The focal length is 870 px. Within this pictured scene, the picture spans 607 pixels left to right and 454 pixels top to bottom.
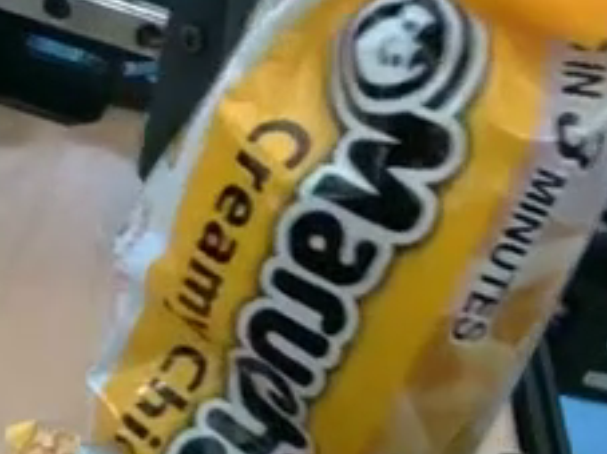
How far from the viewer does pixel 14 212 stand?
0.510 metres

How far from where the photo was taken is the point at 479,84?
89 millimetres

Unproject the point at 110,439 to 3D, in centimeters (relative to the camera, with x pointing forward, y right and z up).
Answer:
(10.5, -2.4, -2.7)

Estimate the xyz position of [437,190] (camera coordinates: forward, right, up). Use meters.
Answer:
(0.091, 0.013, 0.003)

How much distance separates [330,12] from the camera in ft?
0.313

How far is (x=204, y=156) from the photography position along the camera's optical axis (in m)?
0.100

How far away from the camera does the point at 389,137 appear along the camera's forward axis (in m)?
0.092

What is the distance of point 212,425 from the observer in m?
0.099

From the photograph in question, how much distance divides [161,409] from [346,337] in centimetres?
2.5

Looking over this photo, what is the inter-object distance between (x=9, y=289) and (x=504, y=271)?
1.338 ft

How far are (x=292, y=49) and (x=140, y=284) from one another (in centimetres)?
3.3

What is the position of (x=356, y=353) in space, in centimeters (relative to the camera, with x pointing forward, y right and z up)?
(9.3, 0.6, -1.4)

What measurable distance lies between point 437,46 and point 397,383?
3.5cm

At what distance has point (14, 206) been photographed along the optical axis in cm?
51.5

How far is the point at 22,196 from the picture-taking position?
0.524 meters

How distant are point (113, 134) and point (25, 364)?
226 millimetres

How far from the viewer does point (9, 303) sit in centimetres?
44.9
